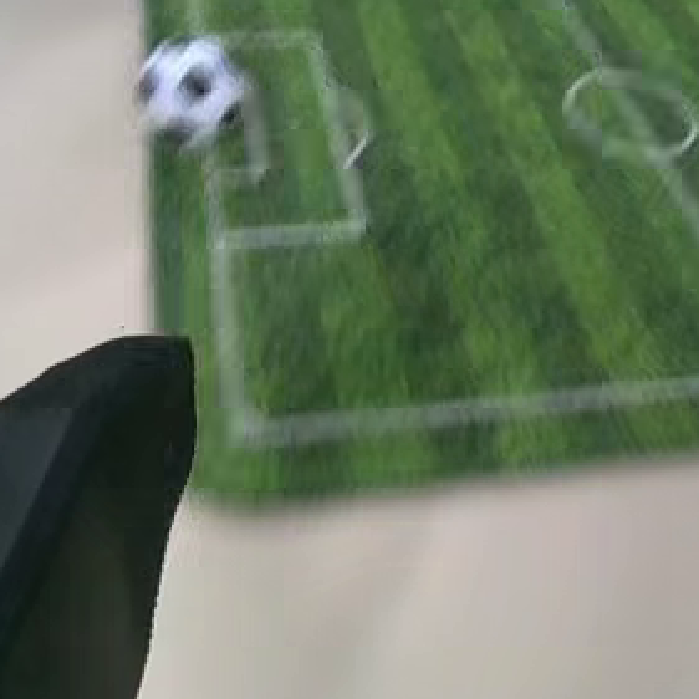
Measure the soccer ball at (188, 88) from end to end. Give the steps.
Real span ≈ 2.2 cm
Opposite edges: (155, 50), (223, 128)
Span in the image = √((223 − 155)² + (128 − 50)²) = 103 px
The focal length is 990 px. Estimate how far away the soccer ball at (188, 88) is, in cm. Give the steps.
Distance = focal length × real span ÷ span in the image = 990 × 2.2 ÷ 103 = 21.1 cm
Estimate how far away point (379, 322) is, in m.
0.19
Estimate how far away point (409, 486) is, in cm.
16.6
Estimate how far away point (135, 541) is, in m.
0.08
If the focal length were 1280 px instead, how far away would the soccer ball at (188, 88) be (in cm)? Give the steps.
Distance = focal length × real span ÷ span in the image = 1280 × 2.2 ÷ 103 = 27.3 cm
